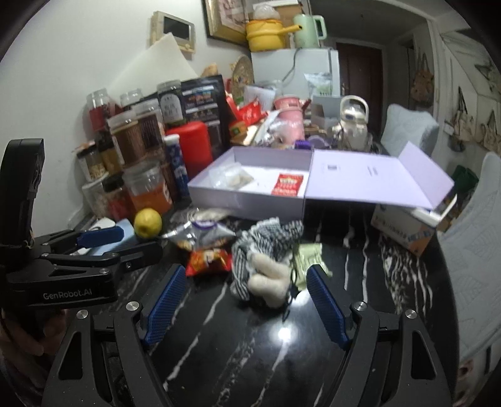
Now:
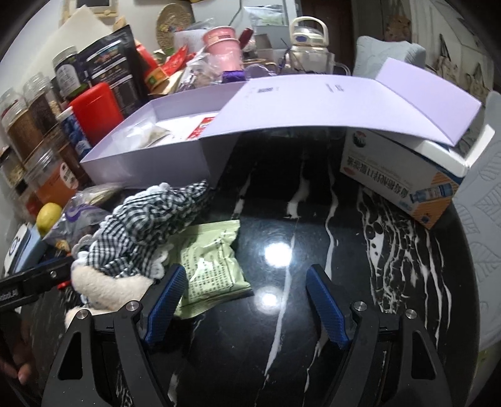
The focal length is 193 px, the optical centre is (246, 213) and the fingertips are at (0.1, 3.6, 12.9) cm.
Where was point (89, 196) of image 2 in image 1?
[210, 215]
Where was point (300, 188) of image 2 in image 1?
[349, 230]
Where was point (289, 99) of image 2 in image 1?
[349, 179]
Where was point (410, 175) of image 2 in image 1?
[407, 226]
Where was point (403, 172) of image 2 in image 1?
[404, 225]
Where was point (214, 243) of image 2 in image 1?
[313, 254]
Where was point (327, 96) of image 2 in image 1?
[369, 177]
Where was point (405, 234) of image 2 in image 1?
[404, 258]
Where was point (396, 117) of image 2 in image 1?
[406, 192]
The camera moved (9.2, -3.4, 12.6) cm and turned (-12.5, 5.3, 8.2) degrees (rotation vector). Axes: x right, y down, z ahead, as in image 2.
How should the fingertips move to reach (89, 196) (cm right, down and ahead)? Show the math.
Match in image 1: (210, 215)
Lens distortion: too large to triangulate
Depth by eye ~ 16.3 cm
Right of the camera ~ -17.5 cm
Down from the camera ~ -1.9 cm
From the fingertips = (right, down, depth) - fingertips = (-17.5, -1.9, 16.3) - (0.1, 3.6, 12.9) = (-17.6, -5.5, 3.4) cm
Between the fingers? no
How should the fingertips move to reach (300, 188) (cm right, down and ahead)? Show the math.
Match in image 1: (349, 230)
Lens distortion: too large to triangulate
Depth by eye ~ 17.9 cm
Right of the camera ~ 5.2 cm
Down from the camera ~ -2.5 cm
From the fingertips = (right, down, depth) - fingertips = (5.2, -2.5, 17.9) - (0.1, 3.6, 12.9) = (5.1, -6.1, 5.0) cm
Between the fingers? no
